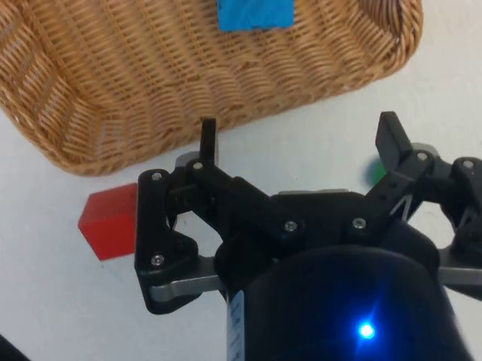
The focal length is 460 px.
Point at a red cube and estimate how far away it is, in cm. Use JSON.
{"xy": [110, 219], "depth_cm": 41.2}
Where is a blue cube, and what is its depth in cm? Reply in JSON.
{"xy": [254, 13], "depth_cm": 29.7}
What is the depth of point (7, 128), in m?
0.410
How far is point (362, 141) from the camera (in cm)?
43.1
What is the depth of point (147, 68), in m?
0.368
